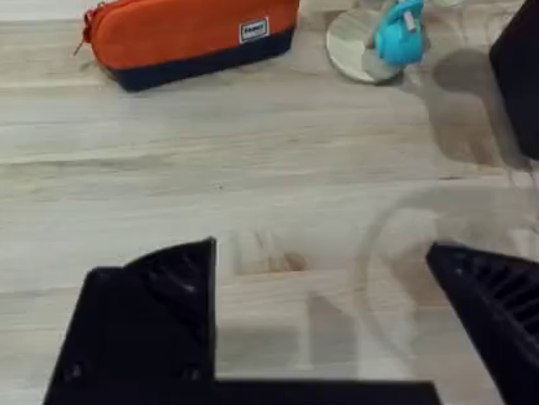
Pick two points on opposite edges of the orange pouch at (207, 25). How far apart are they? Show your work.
Real size ≈ 22.9 cm
Opposite edges: (94, 52), (298, 5)
Size in pixels = √((298 − 94)² + (52 − 5)²) = 209 px
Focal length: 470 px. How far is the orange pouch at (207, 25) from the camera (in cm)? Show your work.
Depth = focal length × real size / size in pixels = 470 × 22.9 / 209 = 51.5 cm
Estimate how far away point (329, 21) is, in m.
0.587
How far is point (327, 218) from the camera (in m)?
0.509
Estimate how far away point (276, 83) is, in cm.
55.7
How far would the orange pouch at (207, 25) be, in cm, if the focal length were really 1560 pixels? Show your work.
Depth = focal length × real size / size in pixels = 1560 × 22.9 / 209 = 170.9 cm
